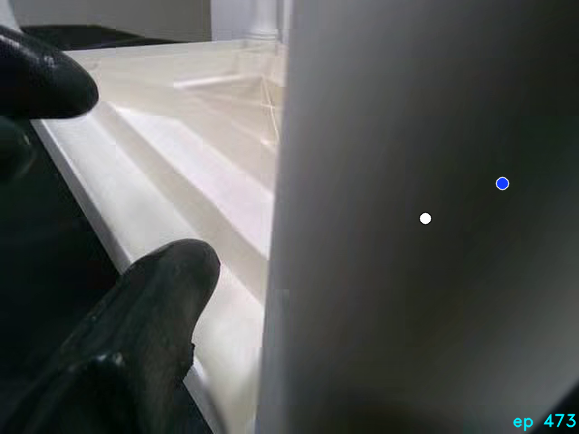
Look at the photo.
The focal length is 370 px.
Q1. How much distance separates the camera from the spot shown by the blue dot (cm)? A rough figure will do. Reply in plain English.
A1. Its depth is about 7 cm.

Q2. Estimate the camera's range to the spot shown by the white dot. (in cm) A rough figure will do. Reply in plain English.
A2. 7 cm, roughly.

